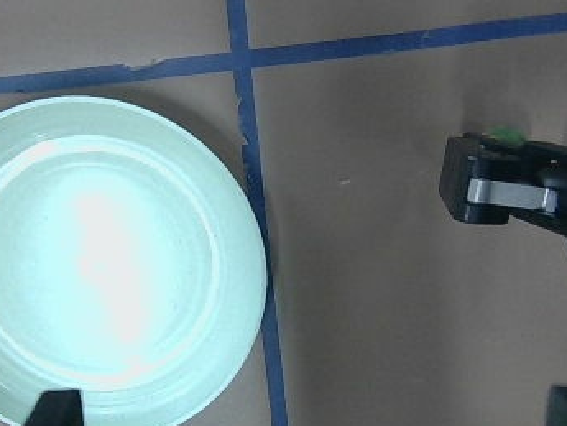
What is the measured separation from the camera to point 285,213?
436mm

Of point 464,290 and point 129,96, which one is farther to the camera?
point 464,290

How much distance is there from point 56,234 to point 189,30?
135 millimetres

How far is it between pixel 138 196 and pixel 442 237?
6.83 inches

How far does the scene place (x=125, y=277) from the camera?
43.5 centimetres

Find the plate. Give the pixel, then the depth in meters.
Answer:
[84,265], 0.433 meters

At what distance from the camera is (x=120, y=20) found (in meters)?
0.409

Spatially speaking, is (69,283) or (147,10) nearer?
(147,10)

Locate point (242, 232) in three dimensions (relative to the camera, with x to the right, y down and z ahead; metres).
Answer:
(-0.023, 0.011, 0.420)

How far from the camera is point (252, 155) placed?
427mm

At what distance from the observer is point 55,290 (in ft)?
1.429

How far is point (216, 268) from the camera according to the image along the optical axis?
432 millimetres

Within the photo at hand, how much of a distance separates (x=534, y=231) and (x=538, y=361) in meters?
0.080

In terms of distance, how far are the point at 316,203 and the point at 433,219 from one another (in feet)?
0.220

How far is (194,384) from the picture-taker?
0.438 m

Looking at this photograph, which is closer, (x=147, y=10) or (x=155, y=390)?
(x=147, y=10)

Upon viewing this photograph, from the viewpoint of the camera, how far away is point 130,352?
0.445 metres

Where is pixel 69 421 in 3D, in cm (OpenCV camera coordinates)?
(-3.7, 3.6, 13.2)
